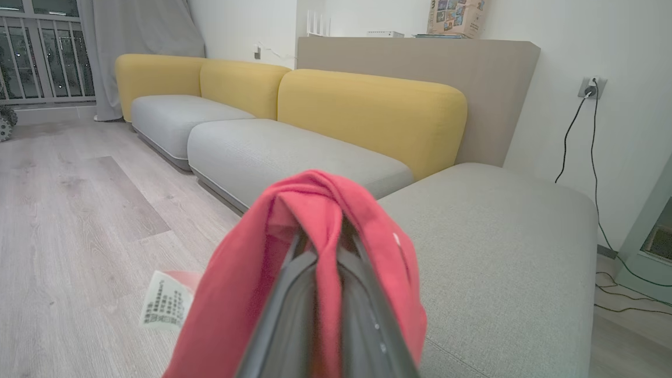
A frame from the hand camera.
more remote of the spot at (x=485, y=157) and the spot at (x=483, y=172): The spot at (x=485, y=157).
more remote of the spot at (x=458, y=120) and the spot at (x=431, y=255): The spot at (x=458, y=120).
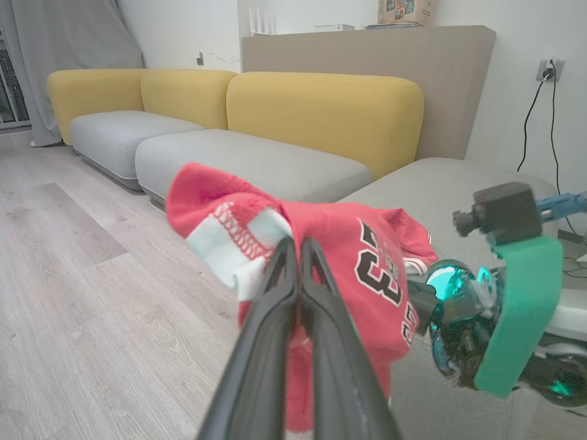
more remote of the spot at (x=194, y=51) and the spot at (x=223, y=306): The spot at (x=194, y=51).
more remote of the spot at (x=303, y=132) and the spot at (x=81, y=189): The spot at (x=81, y=189).
